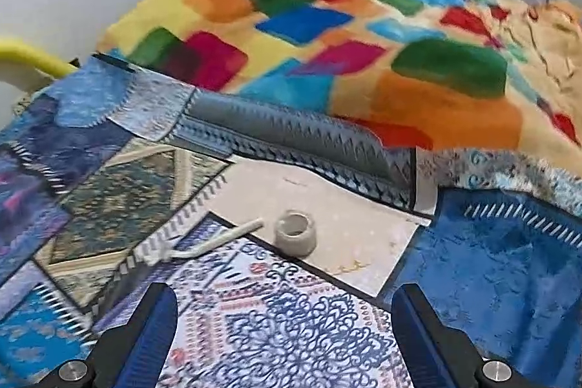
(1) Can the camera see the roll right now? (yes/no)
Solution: yes
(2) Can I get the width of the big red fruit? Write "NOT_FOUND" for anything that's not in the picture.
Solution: NOT_FOUND
